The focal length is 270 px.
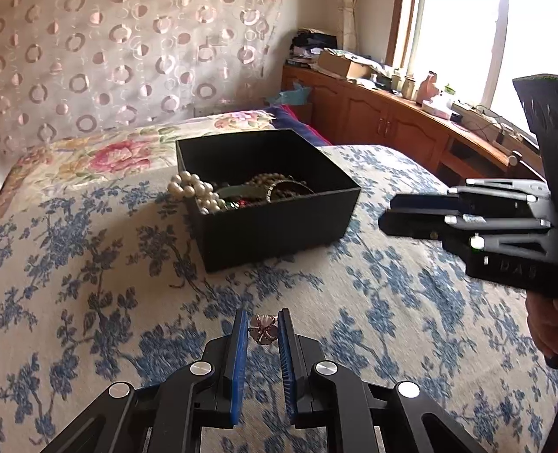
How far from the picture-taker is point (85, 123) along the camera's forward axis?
146.2 centimetres

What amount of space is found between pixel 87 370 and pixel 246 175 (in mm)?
240

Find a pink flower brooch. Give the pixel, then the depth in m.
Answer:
(262,330), 0.113 m

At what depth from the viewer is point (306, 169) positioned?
0.886 feet

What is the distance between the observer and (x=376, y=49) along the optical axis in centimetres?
161.9

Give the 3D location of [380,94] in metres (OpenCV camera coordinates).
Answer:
(0.589, -0.776, 1.334)

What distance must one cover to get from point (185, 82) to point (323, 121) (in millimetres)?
1065

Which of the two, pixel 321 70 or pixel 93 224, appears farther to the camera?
pixel 321 70

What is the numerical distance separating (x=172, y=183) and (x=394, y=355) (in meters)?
0.19

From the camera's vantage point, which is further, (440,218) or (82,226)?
(82,226)

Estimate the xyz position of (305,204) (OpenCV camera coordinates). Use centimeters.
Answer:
(1.8, -1.6, 18.8)

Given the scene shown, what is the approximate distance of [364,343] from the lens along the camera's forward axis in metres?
0.16

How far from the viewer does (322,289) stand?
0.20 m

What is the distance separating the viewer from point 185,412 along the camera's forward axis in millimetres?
52

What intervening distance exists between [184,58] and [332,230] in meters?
1.99

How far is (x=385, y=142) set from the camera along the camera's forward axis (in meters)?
1.42

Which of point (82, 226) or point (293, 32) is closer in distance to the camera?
point (82, 226)

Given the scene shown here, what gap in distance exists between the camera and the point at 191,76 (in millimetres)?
1703

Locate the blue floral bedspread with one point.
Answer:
(69, 303)
